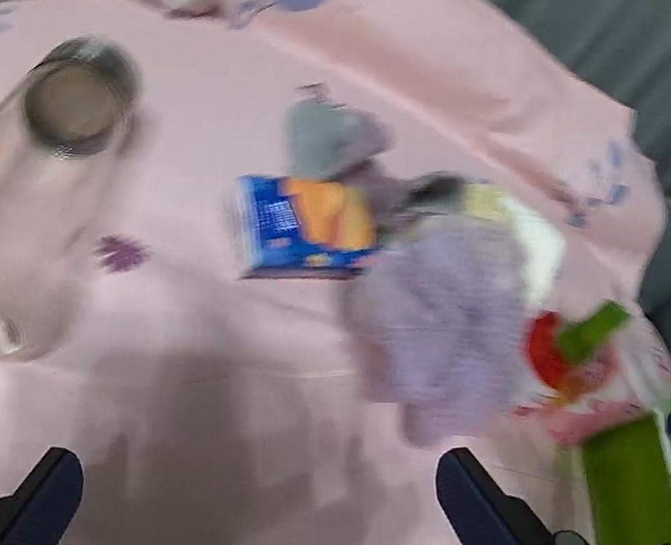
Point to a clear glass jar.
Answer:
[12,209]

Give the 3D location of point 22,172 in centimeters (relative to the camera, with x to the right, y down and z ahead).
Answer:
(-16.2, -6.1, 17.9)

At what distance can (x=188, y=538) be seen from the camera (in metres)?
0.126

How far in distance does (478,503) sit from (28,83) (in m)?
0.259

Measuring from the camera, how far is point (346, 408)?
200mm

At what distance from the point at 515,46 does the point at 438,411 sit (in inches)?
22.93

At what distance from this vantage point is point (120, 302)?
0.556 feet

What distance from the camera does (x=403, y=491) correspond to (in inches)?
7.42

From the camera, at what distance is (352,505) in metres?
0.170

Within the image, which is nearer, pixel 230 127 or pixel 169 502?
pixel 169 502

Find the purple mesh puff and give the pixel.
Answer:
(443, 321)

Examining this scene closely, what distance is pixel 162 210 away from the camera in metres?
0.214

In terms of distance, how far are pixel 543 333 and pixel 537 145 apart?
45.0 centimetres

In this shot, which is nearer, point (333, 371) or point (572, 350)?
point (333, 371)

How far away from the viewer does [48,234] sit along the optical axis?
0.554 feet

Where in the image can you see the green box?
(632, 488)

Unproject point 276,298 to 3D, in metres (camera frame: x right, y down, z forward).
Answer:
(-0.030, 0.014, 0.219)

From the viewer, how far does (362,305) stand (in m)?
0.211

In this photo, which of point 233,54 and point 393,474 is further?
point 233,54

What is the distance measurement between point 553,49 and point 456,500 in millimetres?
1189
